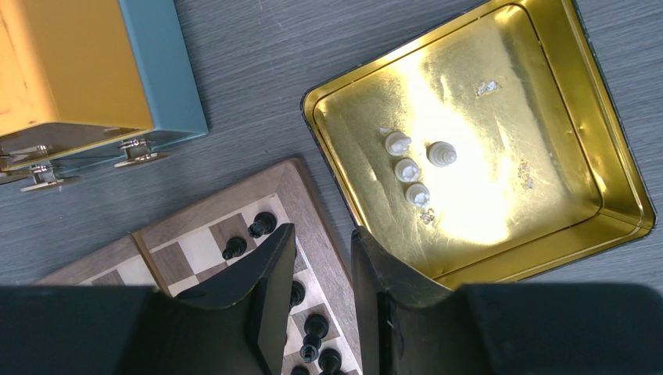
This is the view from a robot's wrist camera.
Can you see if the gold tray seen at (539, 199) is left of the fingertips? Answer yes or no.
no

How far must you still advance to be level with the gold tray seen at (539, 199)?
approximately 76 millimetres

